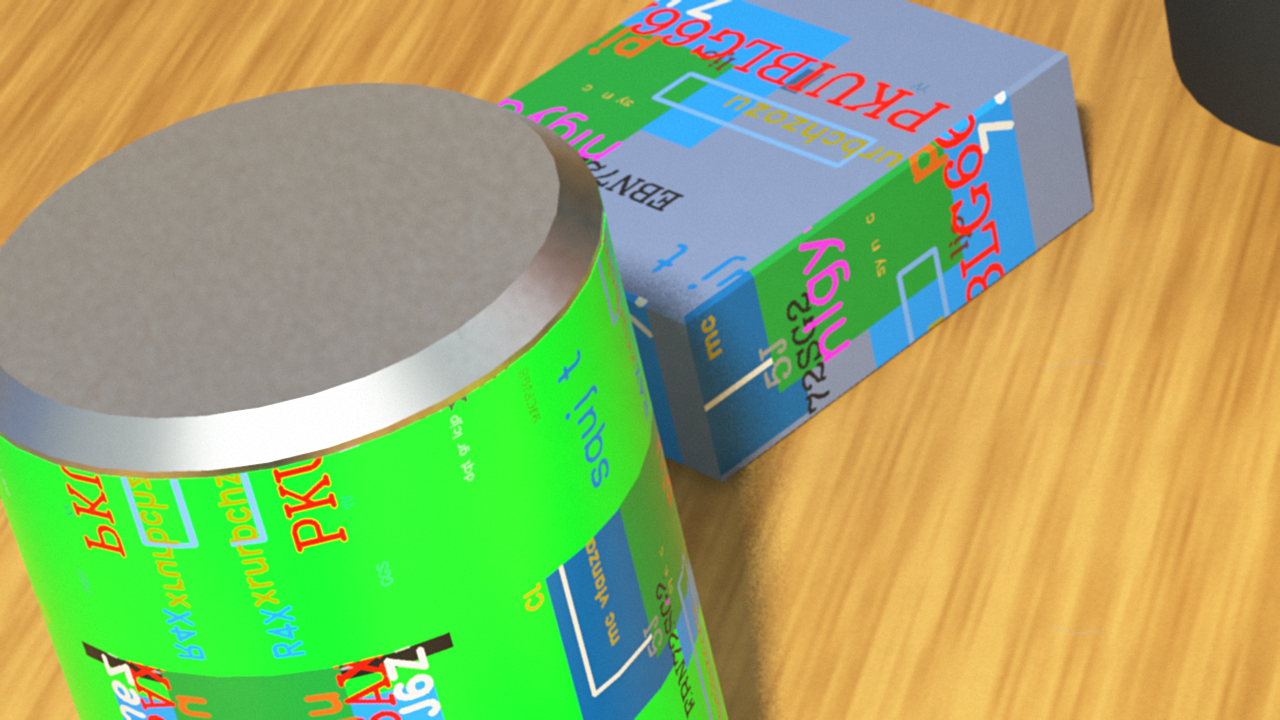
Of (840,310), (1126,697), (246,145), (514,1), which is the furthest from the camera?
(514,1)

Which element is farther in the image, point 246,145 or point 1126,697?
point 1126,697

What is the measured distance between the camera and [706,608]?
570 mm

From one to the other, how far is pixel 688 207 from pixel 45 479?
177 mm

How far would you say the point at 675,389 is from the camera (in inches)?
23.16

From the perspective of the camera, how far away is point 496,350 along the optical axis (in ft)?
1.430

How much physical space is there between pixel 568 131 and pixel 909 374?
0.214ft

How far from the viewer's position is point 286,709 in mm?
448

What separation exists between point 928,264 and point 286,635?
0.190m

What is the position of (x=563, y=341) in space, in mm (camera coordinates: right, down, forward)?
(-8, -2, 443)

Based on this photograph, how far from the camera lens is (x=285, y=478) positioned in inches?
16.95

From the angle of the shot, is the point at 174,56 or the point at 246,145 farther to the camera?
the point at 174,56

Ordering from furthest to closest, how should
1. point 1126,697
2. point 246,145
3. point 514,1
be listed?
point 514,1
point 1126,697
point 246,145

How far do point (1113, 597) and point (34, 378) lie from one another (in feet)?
0.564

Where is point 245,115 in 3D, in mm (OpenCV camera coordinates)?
(-46, -29, 482)

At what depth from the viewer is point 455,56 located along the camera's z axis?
0.713 meters

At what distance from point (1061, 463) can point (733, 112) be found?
0.079m

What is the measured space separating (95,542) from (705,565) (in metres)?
0.152

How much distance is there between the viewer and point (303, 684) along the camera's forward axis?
0.446 metres

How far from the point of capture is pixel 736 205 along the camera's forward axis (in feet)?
1.964

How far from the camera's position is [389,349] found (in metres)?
0.435

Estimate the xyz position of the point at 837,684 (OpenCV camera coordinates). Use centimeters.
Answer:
(2.6, 4.3, 55.0)

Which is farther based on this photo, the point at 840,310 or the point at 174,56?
the point at 174,56
